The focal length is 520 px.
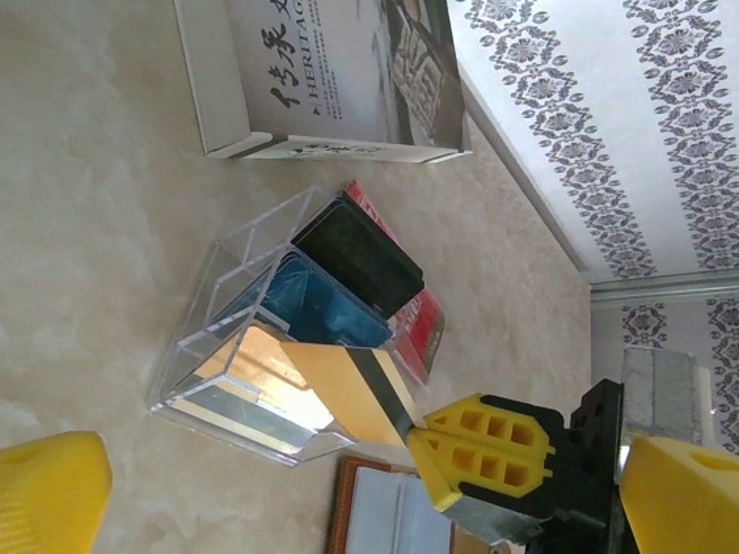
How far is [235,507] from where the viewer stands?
26.8 centimetres

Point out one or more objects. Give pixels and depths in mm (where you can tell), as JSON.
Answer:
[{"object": "gold card", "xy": [357, 393], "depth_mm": 238}, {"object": "clear rack", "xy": [214, 334]}, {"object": "booklet", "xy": [398, 531], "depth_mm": 364}]

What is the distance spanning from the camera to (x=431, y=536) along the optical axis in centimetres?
39.9

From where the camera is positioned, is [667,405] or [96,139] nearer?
[667,405]

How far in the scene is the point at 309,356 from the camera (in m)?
0.230

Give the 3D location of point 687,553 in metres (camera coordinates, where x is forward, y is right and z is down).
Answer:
(0.078, 0.048, 0.042)

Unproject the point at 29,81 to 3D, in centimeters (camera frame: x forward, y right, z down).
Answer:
(20.9, -14.2, -8.1)

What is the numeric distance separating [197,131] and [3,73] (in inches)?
3.60

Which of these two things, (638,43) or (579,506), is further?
(638,43)

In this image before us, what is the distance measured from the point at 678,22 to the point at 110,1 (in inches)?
19.49

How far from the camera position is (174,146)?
0.865 feet

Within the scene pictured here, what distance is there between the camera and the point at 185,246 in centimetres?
26.2

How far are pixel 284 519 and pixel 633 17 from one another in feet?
1.721

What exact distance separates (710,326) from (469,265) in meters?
0.578

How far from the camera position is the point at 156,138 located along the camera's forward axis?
255mm

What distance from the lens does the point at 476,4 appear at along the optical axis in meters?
0.498

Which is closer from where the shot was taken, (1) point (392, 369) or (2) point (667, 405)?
(2) point (667, 405)

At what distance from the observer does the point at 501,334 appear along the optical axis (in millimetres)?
575
